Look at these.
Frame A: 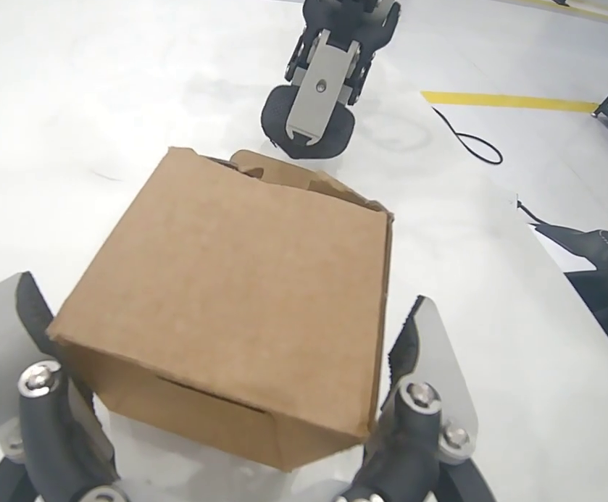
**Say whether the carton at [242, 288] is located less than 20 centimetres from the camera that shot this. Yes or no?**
Yes

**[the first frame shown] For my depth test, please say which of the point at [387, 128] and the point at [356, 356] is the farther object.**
The point at [387, 128]

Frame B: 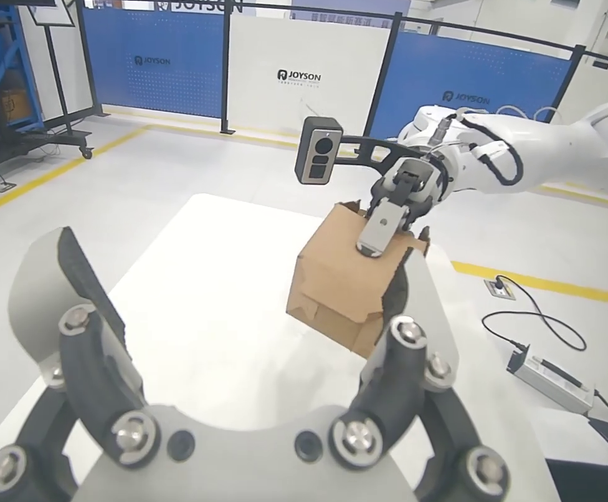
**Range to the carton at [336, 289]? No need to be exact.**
23 centimetres

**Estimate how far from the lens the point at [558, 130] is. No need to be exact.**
35 centimetres

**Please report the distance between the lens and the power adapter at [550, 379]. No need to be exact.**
117 centimetres

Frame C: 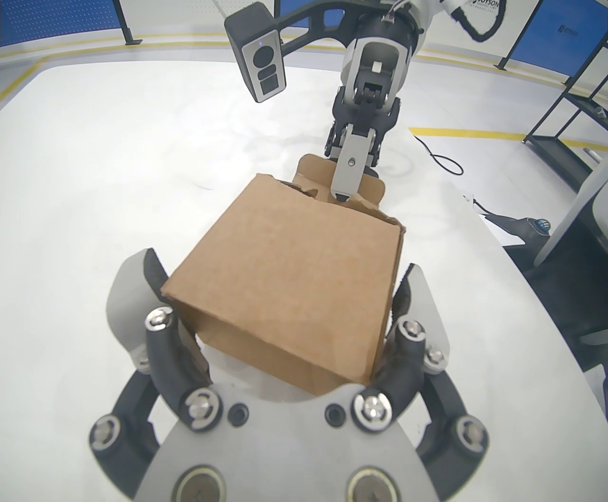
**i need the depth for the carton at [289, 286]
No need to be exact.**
9 centimetres

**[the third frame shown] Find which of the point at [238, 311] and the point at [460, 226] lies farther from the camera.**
The point at [460, 226]

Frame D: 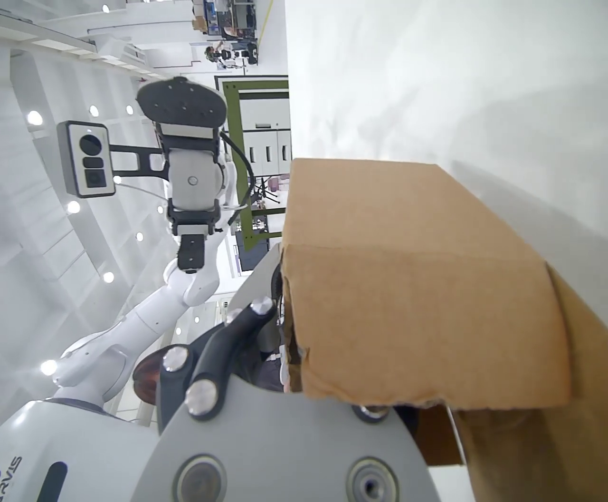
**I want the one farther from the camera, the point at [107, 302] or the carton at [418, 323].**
The point at [107, 302]

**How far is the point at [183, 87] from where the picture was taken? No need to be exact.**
14 centimetres

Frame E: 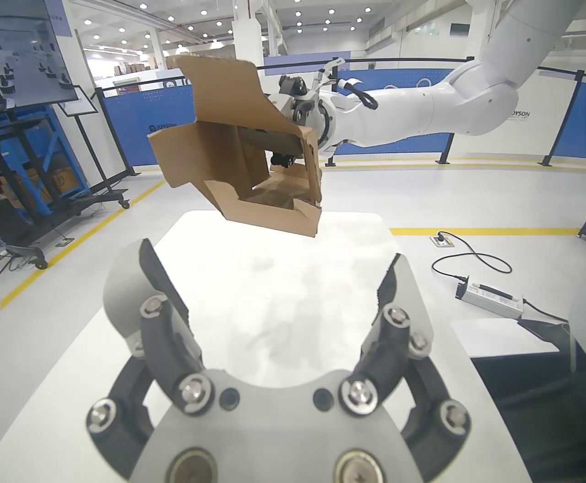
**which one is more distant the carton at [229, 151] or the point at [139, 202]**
The point at [139, 202]

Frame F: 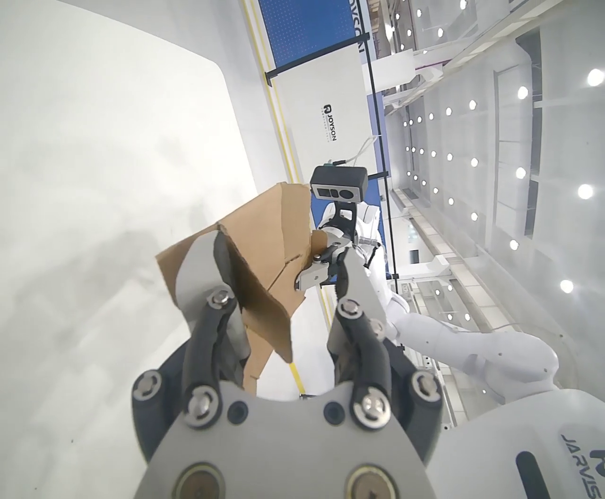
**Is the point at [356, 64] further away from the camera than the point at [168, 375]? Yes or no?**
Yes

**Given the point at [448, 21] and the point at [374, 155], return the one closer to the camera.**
The point at [374, 155]

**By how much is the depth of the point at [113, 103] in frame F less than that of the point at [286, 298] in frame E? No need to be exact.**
12 centimetres

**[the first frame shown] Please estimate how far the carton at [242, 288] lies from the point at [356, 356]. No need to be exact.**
3 centimetres

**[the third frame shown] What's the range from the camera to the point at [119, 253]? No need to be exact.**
18 centimetres

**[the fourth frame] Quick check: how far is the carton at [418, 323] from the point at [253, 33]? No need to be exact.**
590 centimetres

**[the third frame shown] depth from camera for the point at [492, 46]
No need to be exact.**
271 centimetres

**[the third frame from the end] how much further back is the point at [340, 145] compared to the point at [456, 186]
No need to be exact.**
19 centimetres

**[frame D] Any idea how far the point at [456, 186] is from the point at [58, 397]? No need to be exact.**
65 centimetres

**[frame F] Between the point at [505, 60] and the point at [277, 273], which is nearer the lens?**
The point at [277, 273]

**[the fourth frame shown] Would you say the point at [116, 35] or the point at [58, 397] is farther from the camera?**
The point at [116, 35]

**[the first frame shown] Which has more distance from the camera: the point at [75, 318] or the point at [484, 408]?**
The point at [484, 408]

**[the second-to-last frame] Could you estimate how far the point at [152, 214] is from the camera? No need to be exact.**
210 centimetres

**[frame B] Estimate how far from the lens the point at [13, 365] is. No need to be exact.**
80 centimetres

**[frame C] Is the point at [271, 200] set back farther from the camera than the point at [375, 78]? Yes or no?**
No

